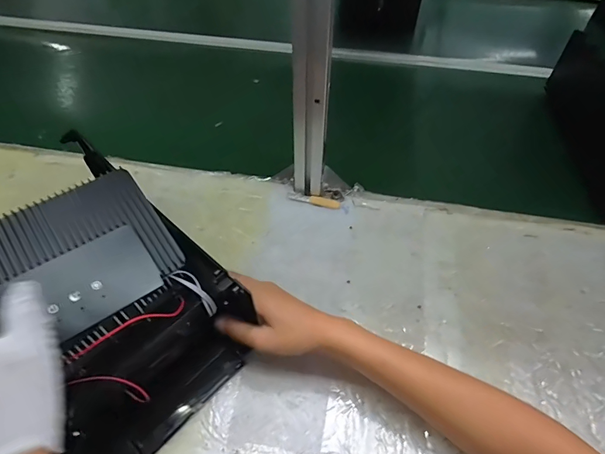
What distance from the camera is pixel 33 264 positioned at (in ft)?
1.12

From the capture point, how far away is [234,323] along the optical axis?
0.41 metres

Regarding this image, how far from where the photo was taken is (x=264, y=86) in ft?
2.71

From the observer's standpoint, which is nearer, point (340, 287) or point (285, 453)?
point (285, 453)

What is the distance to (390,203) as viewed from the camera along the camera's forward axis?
602 mm

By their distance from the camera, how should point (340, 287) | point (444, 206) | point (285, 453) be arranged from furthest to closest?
point (444, 206)
point (340, 287)
point (285, 453)

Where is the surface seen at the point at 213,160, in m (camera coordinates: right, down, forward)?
(-0.203, -0.153, 0.878)

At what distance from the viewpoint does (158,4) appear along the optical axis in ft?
4.70

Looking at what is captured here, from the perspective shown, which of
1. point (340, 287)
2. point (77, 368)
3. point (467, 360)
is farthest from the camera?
point (340, 287)

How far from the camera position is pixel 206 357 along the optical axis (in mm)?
447

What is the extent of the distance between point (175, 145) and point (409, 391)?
2.346ft

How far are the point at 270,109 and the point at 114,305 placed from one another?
1.996 ft

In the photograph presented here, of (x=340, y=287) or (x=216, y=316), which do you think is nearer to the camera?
(x=216, y=316)

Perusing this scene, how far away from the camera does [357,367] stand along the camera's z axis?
1.288ft

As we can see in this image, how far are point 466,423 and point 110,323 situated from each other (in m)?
0.34

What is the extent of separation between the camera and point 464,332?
1.565 feet

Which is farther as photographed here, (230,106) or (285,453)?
(230,106)

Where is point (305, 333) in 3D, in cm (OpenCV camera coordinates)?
(0.3, 10.9, 39.5)

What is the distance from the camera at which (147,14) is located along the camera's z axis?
4.805 ft

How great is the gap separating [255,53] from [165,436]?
70.9 cm

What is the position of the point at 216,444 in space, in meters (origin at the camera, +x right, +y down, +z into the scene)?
(-0.089, 0.226, 0.400)

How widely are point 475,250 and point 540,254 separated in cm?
8.6

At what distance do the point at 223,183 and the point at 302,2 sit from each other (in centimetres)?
30.8
